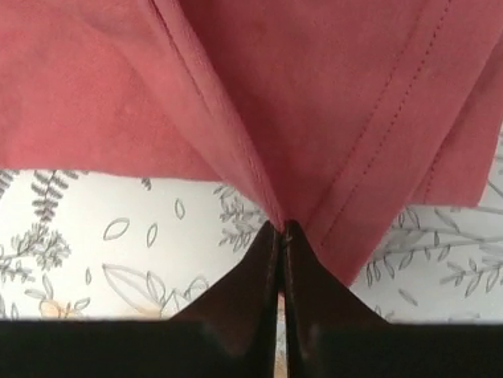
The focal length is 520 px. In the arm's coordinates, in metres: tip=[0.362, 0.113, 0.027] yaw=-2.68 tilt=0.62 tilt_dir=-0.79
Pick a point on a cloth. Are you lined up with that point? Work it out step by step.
Cloth: at (283, 20)
Where the gripper would land if it went straight down: (287, 221)
Offset right in the image ≈ -0.002 m
Offset up in the image ≈ 0.058 m
Image right, in the arm's axes = (cos(yaw), sin(yaw)) = (cos(-2.68), sin(-2.68)) = (-0.895, -0.445)
Image up, in the arm's axes = (-sin(yaw), cos(yaw)) = (0.445, -0.895)
Move = offset right × image right + offset up × image up = -0.002 × (-0.895, -0.445) + 0.058 × (0.445, -0.895) = (0.028, -0.051) m
Goal = tip + move = (0.362, 0.113) + (0.028, -0.051) = (0.390, 0.062) m
Length of the move = √(0.028² + (-0.051)²) = 0.058 m
Lined up (within 0.02 m)? 0.058 ≥ 0.02, so no
